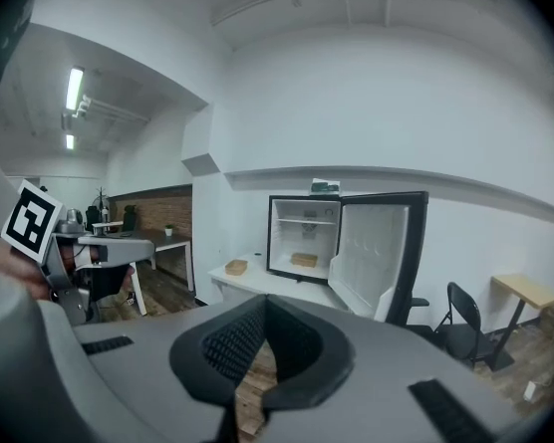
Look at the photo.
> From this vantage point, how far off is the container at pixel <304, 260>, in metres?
0.939 m
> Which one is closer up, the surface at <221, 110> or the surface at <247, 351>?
the surface at <247, 351>
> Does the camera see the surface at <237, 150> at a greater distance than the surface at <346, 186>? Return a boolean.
true
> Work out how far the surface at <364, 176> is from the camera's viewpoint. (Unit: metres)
1.009 m
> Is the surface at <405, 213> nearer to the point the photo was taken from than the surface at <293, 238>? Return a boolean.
true
